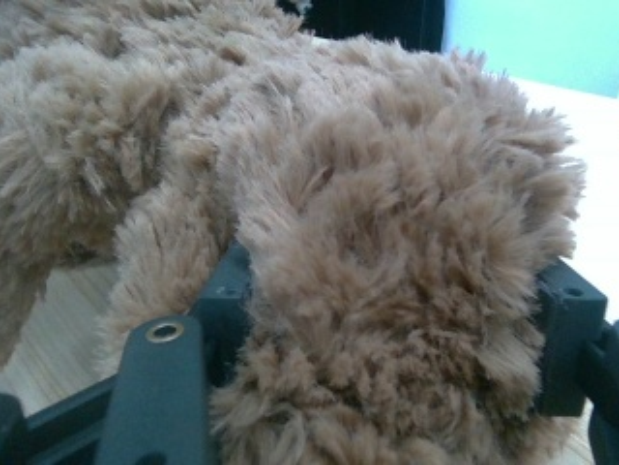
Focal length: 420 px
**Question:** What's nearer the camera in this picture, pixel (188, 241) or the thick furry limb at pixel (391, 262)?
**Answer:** the thick furry limb at pixel (391, 262)

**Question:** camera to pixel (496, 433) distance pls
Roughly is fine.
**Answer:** 3in

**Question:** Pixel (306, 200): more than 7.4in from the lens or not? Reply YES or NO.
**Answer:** NO

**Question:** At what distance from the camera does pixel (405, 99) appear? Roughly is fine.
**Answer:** 3in

